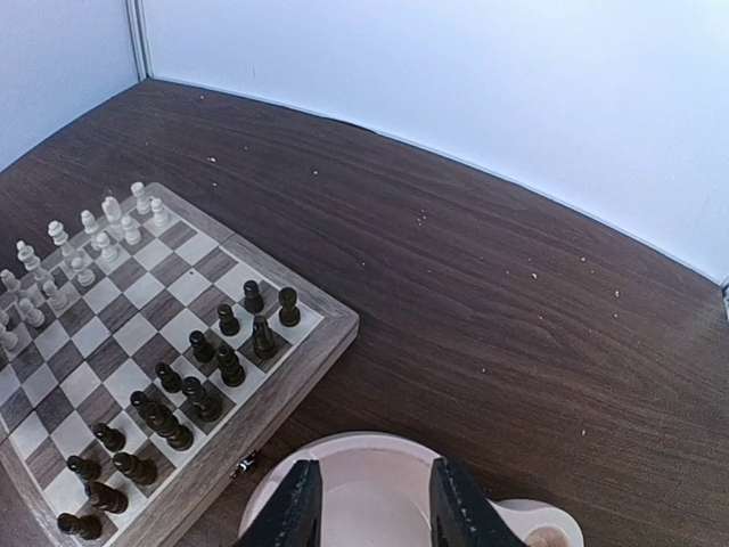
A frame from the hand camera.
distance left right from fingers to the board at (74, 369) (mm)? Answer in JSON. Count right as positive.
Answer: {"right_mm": -230}
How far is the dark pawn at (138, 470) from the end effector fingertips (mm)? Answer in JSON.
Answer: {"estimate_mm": 180}
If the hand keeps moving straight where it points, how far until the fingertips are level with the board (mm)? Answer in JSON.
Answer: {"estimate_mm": 117}
